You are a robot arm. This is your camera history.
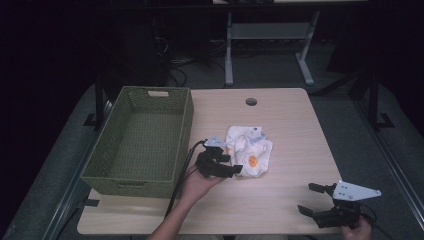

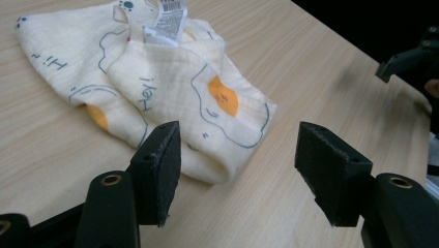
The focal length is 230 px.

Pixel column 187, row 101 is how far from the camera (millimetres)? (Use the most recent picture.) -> 162 millimeters
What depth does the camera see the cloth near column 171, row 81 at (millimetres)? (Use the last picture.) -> 168 millimeters
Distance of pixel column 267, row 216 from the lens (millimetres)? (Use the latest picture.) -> 171 millimeters
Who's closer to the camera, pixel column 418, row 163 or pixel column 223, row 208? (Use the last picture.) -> Pixel column 223, row 208
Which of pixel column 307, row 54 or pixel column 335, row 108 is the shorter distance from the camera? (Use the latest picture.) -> Pixel column 335, row 108
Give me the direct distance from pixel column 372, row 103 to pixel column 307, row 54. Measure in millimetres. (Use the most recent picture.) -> 107 millimeters
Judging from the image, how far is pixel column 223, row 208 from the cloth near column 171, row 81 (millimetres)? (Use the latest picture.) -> 101 millimeters
